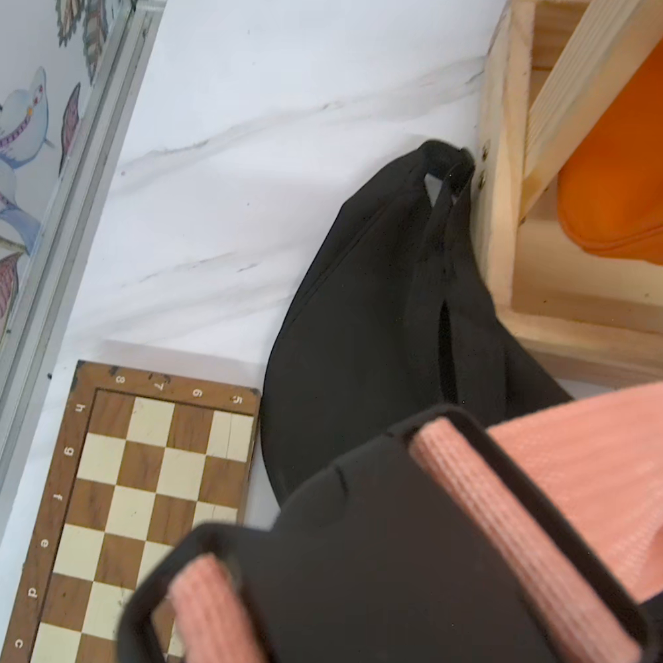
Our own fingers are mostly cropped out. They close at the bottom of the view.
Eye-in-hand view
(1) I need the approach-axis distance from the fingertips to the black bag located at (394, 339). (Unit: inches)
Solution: The black bag is 7.0 inches ahead.
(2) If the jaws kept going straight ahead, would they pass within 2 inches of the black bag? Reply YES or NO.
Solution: NO
